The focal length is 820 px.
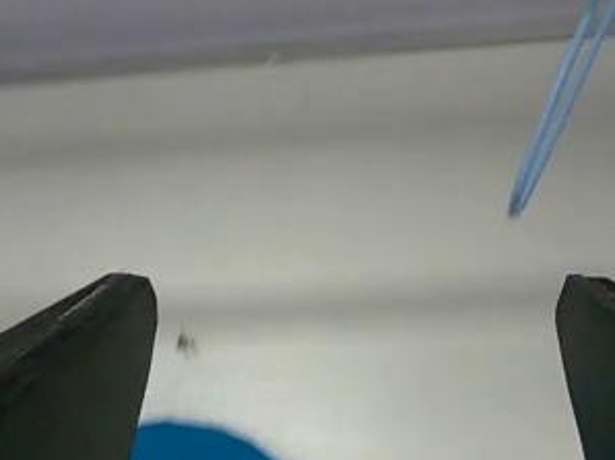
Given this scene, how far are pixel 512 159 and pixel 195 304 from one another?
276mm

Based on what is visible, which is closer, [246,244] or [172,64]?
[246,244]

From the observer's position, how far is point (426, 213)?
639 mm

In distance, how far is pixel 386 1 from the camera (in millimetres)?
708

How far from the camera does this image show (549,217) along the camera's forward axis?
2.026 feet

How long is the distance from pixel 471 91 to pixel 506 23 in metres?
0.082

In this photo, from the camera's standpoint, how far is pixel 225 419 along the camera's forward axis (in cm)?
59.8

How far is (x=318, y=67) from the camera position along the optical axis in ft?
2.366

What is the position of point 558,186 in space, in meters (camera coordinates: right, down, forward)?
(0.197, -0.034, 0.628)

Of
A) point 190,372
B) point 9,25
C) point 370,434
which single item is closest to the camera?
point 370,434

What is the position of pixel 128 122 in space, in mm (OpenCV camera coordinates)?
(-159, -97, 733)

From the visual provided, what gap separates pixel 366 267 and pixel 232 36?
0.904 ft

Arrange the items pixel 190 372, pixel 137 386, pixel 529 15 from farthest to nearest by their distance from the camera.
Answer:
pixel 529 15 → pixel 190 372 → pixel 137 386

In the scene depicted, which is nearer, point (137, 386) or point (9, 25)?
point (137, 386)

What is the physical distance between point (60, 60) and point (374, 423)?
1.550 ft

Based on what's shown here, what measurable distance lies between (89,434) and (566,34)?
65.7 cm

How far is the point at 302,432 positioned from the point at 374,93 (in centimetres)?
29.0

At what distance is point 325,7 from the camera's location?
2.365 feet

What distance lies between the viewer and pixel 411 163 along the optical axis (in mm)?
661

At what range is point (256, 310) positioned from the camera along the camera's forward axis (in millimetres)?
631

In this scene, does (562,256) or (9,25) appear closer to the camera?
(562,256)

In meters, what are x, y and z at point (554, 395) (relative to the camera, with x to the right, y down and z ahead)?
(0.171, 0.114, 0.560)

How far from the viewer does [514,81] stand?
67.6 centimetres
